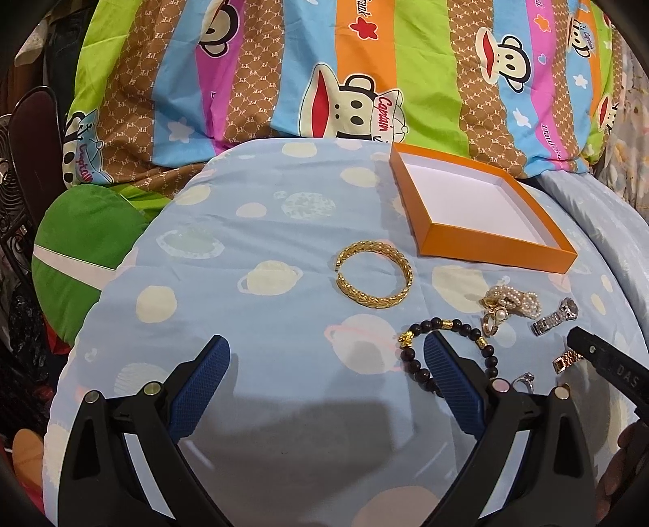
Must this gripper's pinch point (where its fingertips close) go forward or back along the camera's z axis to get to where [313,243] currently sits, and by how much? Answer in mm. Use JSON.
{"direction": "forward", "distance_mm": 71}

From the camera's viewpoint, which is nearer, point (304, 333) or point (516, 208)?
point (304, 333)

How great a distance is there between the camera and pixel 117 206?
0.309m

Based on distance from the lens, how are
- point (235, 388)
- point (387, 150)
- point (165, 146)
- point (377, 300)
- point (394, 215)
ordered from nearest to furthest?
point (235, 388) < point (377, 300) < point (394, 215) < point (387, 150) < point (165, 146)

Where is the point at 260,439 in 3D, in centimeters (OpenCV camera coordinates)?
(-3.2, 8.8, 9.9)

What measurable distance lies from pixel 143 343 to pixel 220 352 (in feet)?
0.252

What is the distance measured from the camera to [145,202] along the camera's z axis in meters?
0.396

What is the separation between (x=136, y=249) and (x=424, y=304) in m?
0.252

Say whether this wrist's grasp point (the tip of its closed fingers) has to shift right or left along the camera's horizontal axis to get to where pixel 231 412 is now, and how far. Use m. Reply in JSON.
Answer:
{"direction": "left", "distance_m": 0.048}

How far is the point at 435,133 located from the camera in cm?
42.6

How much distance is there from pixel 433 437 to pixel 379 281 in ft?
0.372

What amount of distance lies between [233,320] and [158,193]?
0.427 meters

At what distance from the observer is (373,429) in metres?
0.106

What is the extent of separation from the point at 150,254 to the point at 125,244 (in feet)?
0.708

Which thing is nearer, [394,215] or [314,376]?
[314,376]

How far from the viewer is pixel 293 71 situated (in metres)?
0.393

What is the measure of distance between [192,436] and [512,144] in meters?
0.684

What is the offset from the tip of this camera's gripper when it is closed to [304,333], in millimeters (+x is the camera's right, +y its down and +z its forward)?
(-11, 7, 15)

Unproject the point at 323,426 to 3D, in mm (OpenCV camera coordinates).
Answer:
(-1, 82, 107)

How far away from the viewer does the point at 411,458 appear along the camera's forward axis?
3.66 inches

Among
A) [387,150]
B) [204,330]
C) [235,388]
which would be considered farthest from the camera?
[387,150]

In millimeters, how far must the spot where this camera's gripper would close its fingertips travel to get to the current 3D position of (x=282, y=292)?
48

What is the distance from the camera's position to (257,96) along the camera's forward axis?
421 mm

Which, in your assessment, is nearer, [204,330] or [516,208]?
[204,330]

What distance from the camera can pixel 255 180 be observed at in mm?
273

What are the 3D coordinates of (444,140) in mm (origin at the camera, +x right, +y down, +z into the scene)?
(249, -255, 426)

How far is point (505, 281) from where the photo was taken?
0.585 feet
